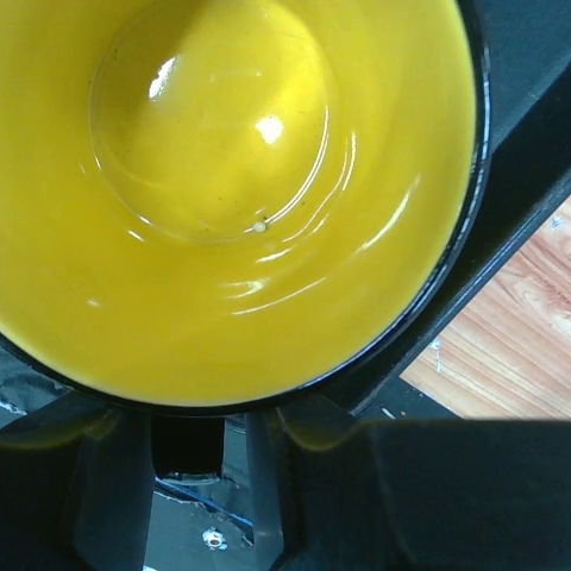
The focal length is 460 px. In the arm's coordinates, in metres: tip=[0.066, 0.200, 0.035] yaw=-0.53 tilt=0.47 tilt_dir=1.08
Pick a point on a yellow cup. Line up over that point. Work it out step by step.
Yellow cup: pixel (194, 199)
Spot straight below the gripper: (207, 310)
Error right in the image ≈ -0.001 m
Error up in the image ≈ 0.047 m
Image right, in the arm's axes = (cos(yaw), sin(yaw)) = (cos(-0.53), sin(-0.53)) = (0.863, -0.506)
Image up, in the arm's axes = (-sin(yaw), cos(yaw)) = (0.506, 0.863)
Move = error right * image right + error up * image up = -0.001 * (0.863, -0.506) + 0.047 * (0.506, 0.863) = (0.023, 0.041) m
New position = tip + move = (0.066, 0.200) + (0.023, 0.041) = (0.089, 0.241) m
Length of the move = sqrt(0.023^2 + 0.041^2) = 0.047 m
Lined up before moving (within 0.02 m)? 0.047 >= 0.02, so no
